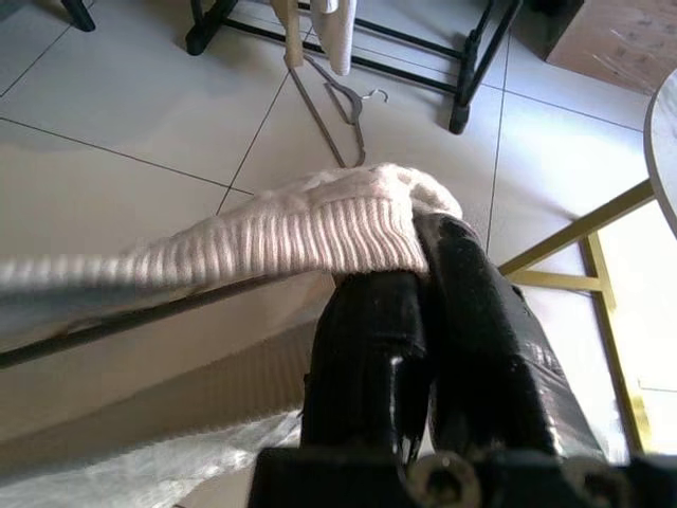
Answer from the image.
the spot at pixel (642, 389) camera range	31.6 inches
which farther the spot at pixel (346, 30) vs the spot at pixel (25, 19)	The spot at pixel (25, 19)
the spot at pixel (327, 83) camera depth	40.9 inches
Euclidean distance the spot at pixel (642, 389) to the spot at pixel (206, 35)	47.3 inches
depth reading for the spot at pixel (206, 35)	39.9 inches
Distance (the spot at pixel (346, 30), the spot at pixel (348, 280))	31.5 inches
